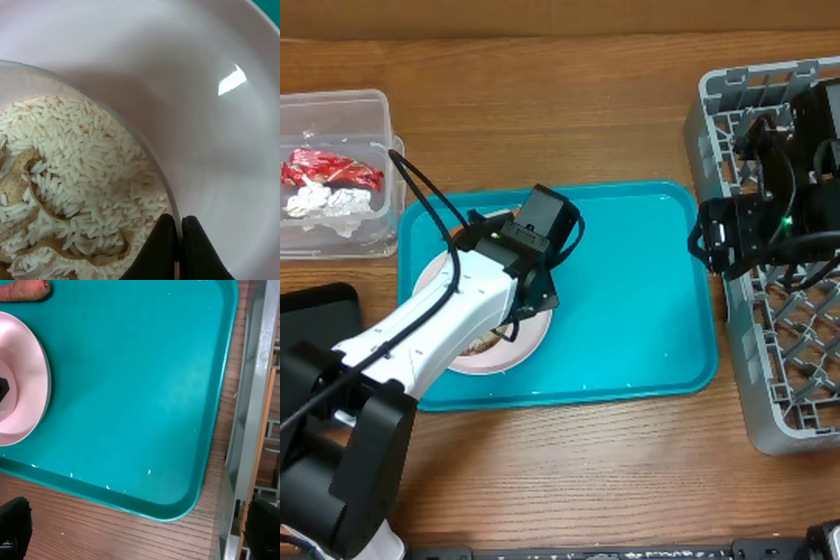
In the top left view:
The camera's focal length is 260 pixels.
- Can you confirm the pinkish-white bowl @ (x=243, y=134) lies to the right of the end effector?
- yes
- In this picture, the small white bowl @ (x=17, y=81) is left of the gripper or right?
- left
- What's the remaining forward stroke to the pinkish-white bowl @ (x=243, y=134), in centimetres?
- 3.9cm
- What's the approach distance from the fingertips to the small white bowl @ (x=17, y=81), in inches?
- 1.4in
